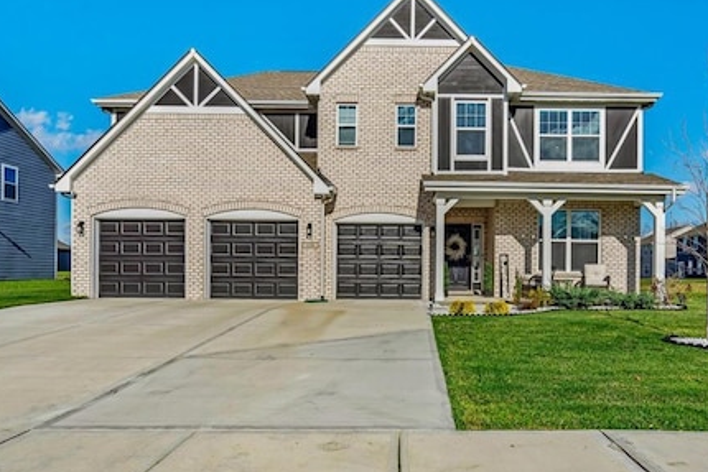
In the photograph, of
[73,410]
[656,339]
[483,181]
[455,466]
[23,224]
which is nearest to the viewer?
[455,466]

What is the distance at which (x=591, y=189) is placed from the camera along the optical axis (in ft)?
51.6

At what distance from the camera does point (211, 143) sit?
58.3ft

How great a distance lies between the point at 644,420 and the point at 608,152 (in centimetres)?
1409

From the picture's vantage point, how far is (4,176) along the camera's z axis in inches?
1085

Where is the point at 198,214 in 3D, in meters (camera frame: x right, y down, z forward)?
(-4.56, -0.65, 17.78)

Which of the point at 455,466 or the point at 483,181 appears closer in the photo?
the point at 455,466

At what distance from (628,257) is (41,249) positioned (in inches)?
1046

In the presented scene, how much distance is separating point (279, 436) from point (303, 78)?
19215 mm

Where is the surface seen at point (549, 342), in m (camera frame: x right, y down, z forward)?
(3.34, 1.83, 9.68)

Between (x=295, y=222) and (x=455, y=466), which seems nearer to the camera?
(x=455, y=466)

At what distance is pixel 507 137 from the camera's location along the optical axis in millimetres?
17587

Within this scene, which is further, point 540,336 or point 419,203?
point 419,203

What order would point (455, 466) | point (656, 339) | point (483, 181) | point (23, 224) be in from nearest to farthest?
1. point (455, 466)
2. point (656, 339)
3. point (483, 181)
4. point (23, 224)

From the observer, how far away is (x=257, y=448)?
5.03 m

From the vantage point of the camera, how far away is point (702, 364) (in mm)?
7846

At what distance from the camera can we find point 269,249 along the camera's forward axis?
17.6 meters

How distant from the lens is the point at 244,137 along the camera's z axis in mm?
17619

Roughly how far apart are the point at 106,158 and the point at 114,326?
7725mm

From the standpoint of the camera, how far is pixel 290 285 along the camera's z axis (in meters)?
17.5

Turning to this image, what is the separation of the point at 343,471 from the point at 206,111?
15.1 meters

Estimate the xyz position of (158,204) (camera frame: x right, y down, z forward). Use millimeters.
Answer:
(-5743, -945, 17943)

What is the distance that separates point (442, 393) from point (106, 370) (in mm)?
4601
